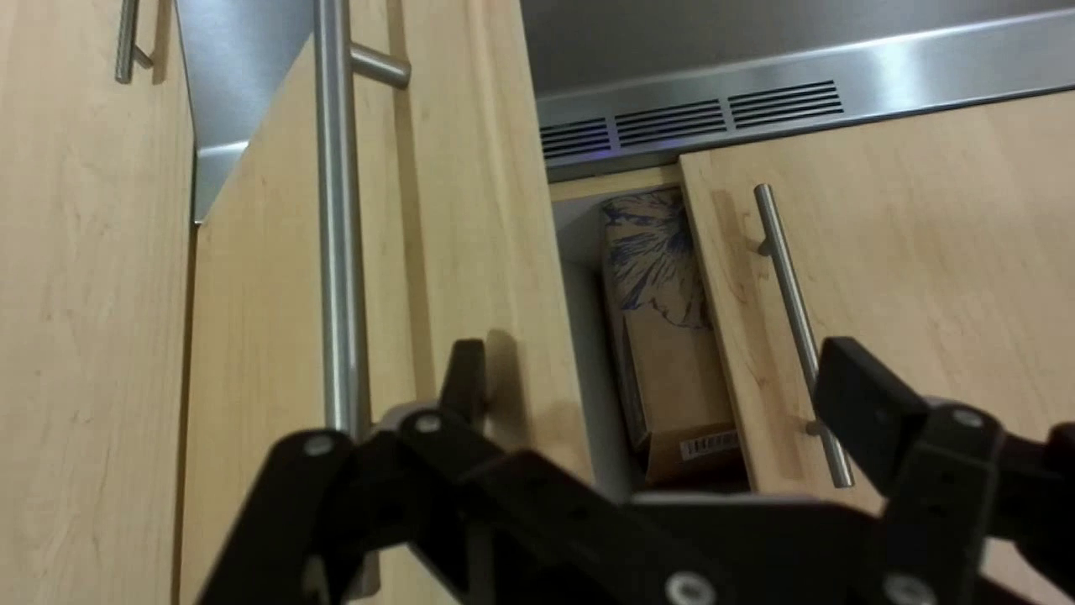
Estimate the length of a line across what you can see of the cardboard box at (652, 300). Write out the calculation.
True size ≈ 22.5 cm
Opposite edges: (628, 195), (692, 474)
Size in the image = √((692 - 628)² + (474 - 195)²) = 286 px
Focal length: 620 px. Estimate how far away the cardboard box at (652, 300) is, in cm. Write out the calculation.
Depth = focal length · true size / size in the image = 620 · 22.5 / 286 = 48.8 cm
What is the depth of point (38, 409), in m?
0.437
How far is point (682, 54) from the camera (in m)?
0.475
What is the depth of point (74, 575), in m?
0.403
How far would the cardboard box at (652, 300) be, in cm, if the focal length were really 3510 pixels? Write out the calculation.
Depth = focal length · true size / size in the image = 3510 · 22.5 / 286 = 276.1 cm
